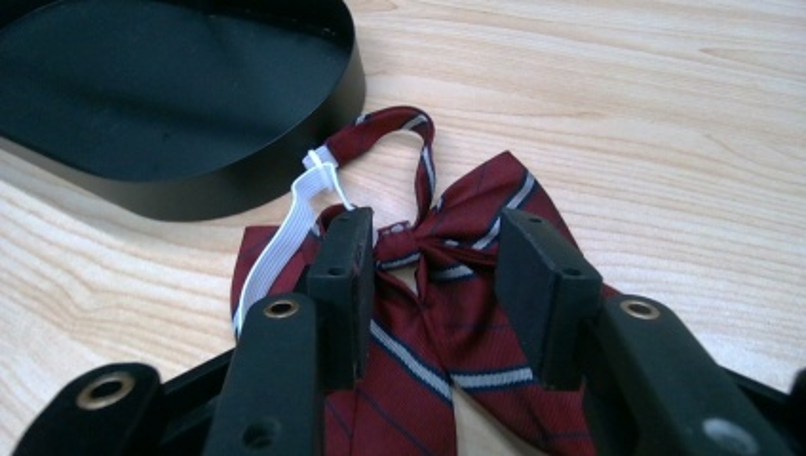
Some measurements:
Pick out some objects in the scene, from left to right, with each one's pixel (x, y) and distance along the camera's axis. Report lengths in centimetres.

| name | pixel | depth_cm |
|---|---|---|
| black oval tray | [170, 111] | 22.7 |
| red striped bow tie | [438, 323] | 14.3 |

